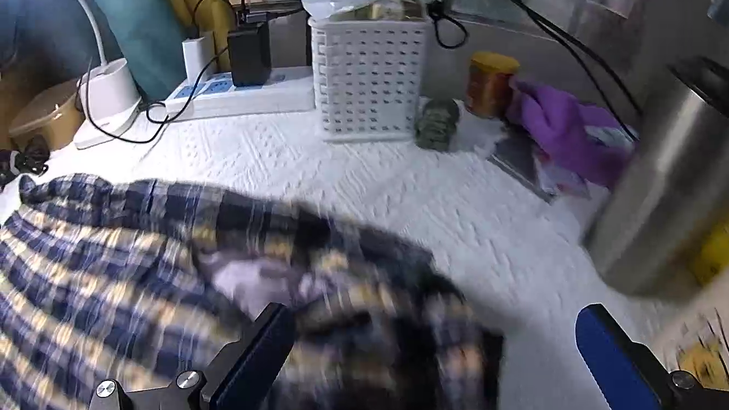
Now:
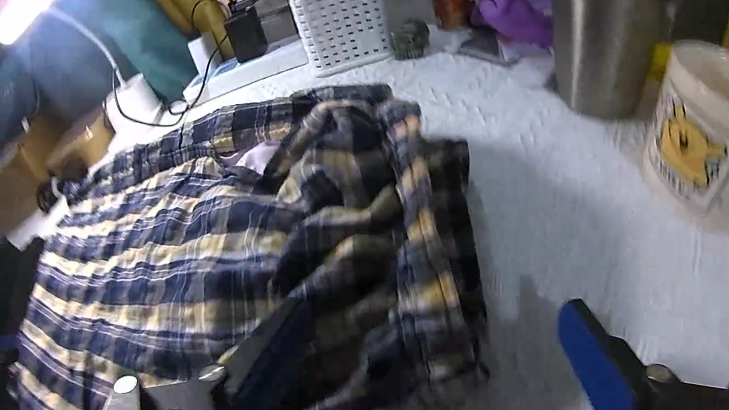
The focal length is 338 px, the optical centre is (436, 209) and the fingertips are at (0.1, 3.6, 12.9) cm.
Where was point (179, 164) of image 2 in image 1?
[146, 233]
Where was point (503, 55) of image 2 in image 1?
[540, 181]
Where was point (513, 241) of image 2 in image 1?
out of view
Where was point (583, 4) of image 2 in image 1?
[664, 191]
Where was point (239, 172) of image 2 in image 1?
[225, 302]
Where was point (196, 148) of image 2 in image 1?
[169, 225]
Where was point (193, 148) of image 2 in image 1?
[164, 222]
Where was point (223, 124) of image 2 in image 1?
[206, 214]
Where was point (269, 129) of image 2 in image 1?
[265, 242]
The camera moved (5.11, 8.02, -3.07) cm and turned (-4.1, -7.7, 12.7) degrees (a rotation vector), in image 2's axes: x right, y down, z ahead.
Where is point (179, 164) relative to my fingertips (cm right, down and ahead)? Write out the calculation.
In image 1: (146, 233)
Lens distortion: too large to triangulate
Estimated depth ~ 22.1 cm
Right of the camera ~ -21.6 cm
Down from the camera ~ -3.7 cm
Offset = (right, down, depth) - fingertips = (-21.6, -3.7, 22.1) - (0.1, 3.6, 12.9) = (-21.7, -7.3, 9.2) cm
Between the fingers? no
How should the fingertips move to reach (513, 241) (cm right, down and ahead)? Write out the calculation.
In image 1: out of view, so can't triangulate
Estimated depth ~ 17.0 cm
Right of the camera ~ 4.0 cm
Down from the camera ~ 1.7 cm
Offset = (right, down, depth) - fingertips = (4.0, 1.7, 17.0) - (0.1, 3.6, 12.9) = (3.9, -1.9, 4.1) cm
Between the fingers? no
